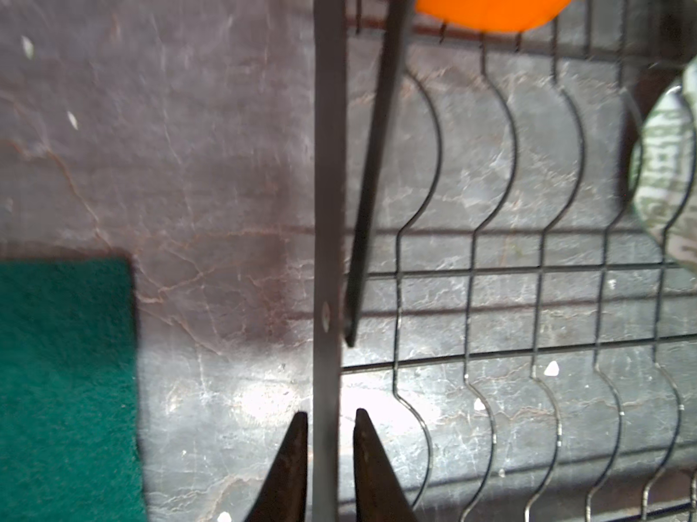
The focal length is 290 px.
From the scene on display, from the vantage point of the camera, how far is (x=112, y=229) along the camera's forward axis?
0.120 meters

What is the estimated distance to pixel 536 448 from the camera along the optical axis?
17.9 cm

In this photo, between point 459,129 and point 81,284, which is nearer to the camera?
point 81,284

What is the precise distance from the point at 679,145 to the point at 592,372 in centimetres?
12.3

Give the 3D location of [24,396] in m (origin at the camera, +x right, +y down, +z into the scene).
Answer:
(-0.132, 0.051, 0.111)

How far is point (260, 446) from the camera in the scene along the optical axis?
0.143 meters

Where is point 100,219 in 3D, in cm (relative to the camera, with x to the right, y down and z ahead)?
(-10.6, -1.7, 11.9)

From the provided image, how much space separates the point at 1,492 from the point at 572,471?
0.947ft

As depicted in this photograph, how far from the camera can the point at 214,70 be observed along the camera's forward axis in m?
0.124

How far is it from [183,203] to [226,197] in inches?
0.74

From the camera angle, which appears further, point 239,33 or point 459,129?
point 459,129

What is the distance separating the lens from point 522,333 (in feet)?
0.559

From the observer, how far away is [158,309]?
0.416 feet

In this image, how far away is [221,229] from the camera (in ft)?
0.428

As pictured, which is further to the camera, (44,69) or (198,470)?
(198,470)

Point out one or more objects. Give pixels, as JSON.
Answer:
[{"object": "side rail", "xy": [326, 181]}]

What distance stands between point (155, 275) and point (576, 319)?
0.733 ft

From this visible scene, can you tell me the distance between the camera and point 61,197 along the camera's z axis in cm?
11.5
